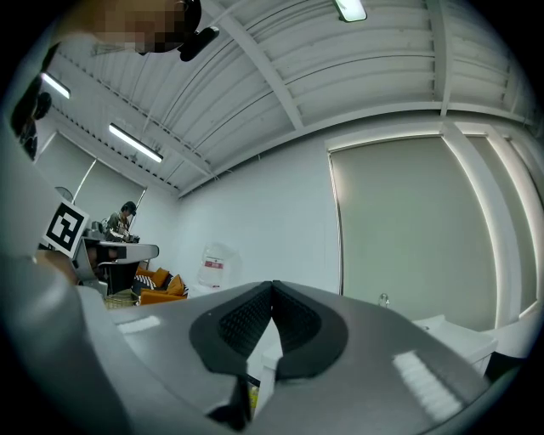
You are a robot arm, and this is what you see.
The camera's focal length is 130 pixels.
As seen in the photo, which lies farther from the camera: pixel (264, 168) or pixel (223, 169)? Pixel (223, 169).
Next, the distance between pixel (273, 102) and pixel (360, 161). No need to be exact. 1.2 m.
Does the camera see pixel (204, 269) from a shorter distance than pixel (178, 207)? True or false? True.
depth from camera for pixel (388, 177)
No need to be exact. 1.0 m.
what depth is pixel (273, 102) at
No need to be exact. 1.2 m.
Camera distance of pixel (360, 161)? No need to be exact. 1.2 m.
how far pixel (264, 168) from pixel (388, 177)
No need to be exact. 1.5 m.
